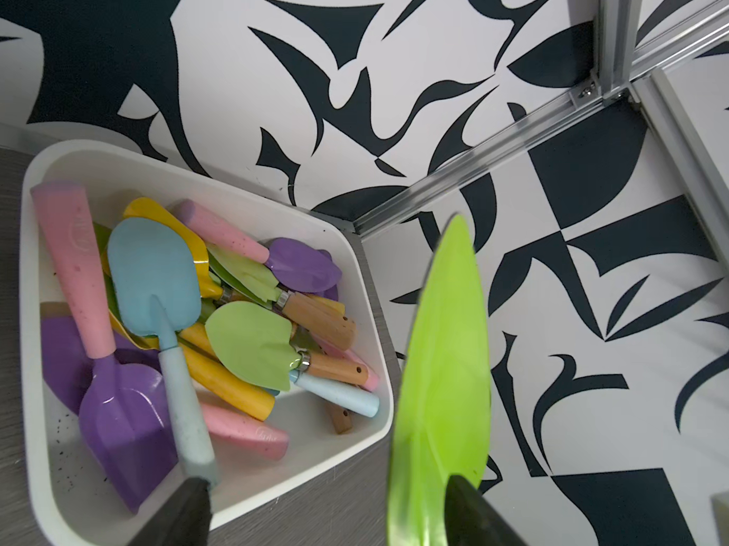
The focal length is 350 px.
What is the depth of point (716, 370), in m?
0.443
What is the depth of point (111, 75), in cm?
28.7
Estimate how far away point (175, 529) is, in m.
0.076
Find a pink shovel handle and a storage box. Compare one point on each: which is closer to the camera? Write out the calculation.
Pink shovel handle: pixel (60, 206), depth ≈ 19.6 cm
Storage box: pixel (120, 175), depth ≈ 26.5 cm
Depths: 19.6 < 26.5
Closer: pink shovel handle
